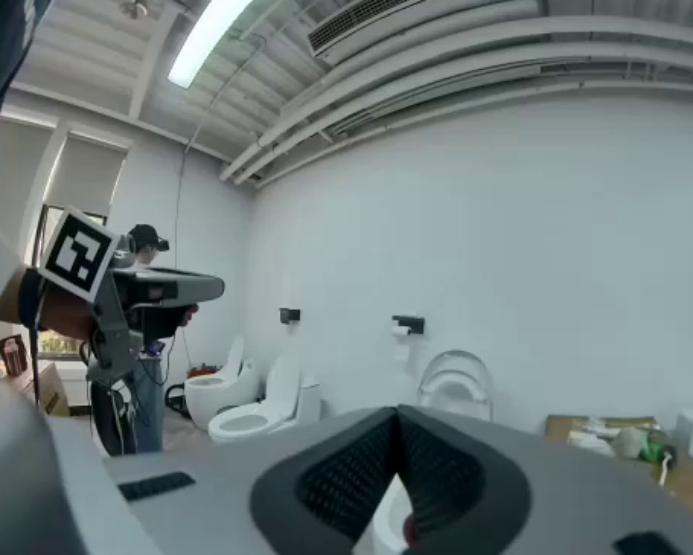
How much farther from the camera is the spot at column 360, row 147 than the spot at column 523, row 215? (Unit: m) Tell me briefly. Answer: Roughly 0.84 meters farther from the camera.
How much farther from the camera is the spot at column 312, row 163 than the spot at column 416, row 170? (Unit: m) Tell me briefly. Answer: Roughly 0.75 meters farther from the camera.
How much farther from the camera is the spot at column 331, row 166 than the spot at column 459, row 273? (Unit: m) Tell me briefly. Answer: Roughly 0.83 meters farther from the camera.
